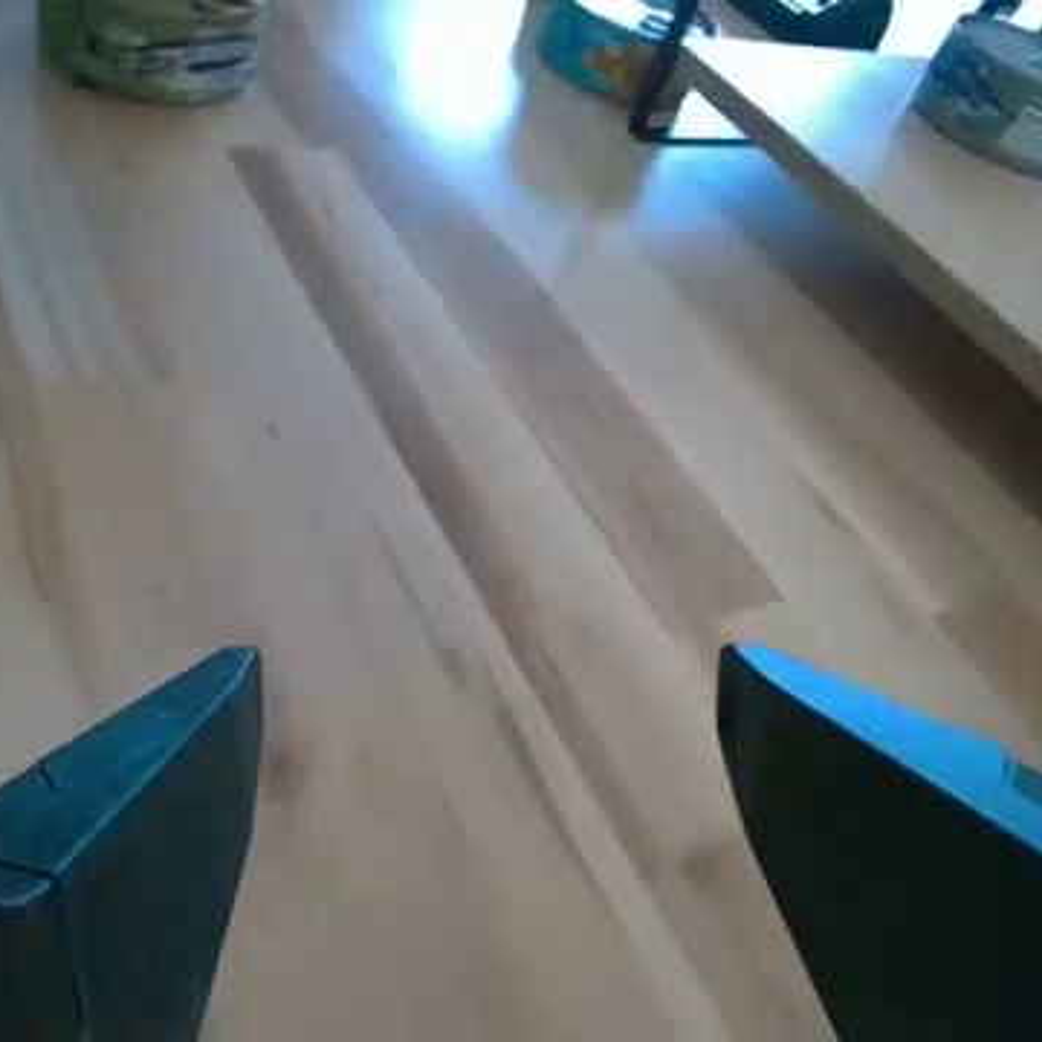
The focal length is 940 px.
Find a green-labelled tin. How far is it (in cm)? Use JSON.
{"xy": [169, 53], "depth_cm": 33.3}
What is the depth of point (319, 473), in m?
0.243
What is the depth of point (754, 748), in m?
0.097
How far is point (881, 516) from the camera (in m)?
0.293
